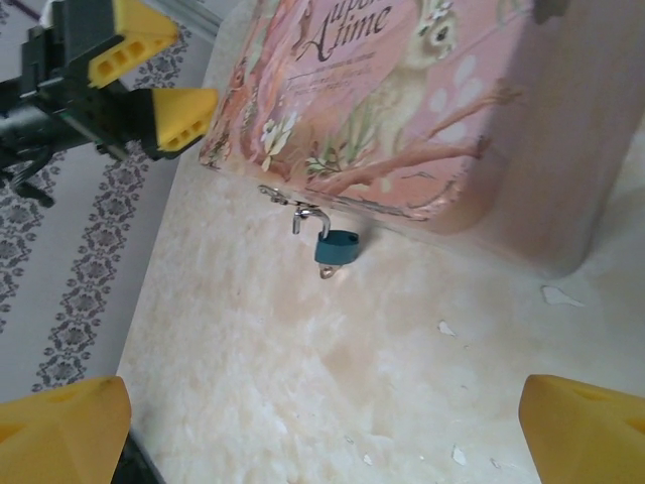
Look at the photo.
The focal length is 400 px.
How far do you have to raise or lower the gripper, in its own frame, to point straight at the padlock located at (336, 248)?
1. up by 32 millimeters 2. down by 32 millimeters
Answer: 2
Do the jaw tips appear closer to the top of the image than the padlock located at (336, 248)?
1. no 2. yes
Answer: 1
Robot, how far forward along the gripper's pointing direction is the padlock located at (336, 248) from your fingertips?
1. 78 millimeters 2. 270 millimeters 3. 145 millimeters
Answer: 3
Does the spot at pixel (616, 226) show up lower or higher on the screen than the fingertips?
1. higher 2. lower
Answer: 1
